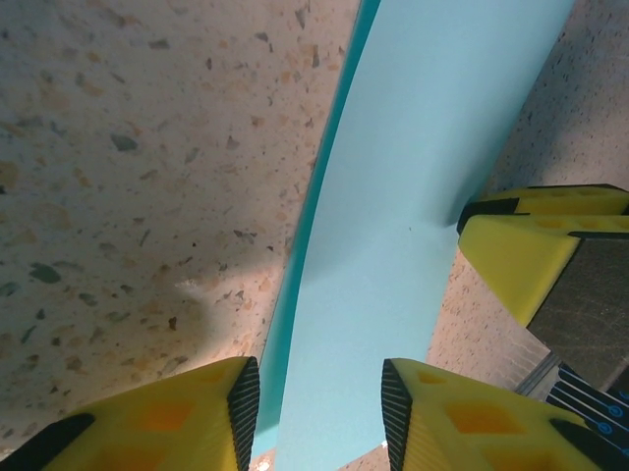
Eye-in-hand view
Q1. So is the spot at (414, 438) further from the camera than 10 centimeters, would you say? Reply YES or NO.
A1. NO.

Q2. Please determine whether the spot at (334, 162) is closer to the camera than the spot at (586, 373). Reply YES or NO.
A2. YES.

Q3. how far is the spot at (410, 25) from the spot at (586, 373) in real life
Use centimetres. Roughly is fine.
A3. Approx. 13 centimeters.

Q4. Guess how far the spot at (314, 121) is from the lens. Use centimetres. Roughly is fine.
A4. Approx. 9 centimeters.

